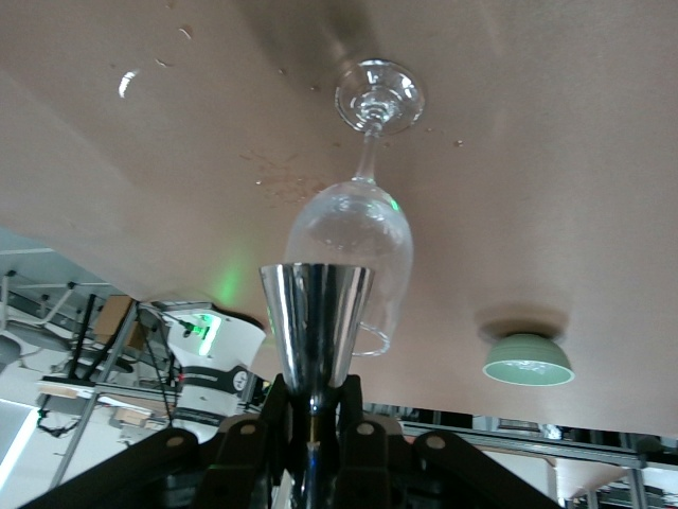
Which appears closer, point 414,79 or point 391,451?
point 391,451

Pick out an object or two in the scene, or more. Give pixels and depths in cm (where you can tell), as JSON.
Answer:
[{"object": "glass bowl", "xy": [355, 249]}, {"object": "cup", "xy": [315, 323], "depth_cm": 13.1}]

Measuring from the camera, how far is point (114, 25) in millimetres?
303

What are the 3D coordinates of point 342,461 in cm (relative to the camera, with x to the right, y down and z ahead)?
(0.0, 4.9, 9.9)

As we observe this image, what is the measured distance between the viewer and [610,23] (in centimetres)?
24.4

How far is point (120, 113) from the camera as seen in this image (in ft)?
1.255

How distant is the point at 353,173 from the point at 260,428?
1.030 feet

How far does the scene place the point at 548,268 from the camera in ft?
1.597

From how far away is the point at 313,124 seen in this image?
0.353m

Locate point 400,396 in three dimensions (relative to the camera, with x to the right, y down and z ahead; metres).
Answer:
(0.173, 0.405, 1.211)

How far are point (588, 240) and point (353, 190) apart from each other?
30.9 centimetres

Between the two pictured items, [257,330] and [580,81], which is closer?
[580,81]

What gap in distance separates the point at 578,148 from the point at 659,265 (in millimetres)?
215

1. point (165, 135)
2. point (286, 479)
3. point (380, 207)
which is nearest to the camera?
point (286, 479)

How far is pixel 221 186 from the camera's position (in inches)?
17.87

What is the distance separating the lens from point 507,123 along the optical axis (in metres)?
0.318

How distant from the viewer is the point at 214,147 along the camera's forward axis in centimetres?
40.2

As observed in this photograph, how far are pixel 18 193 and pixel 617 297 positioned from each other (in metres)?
0.794
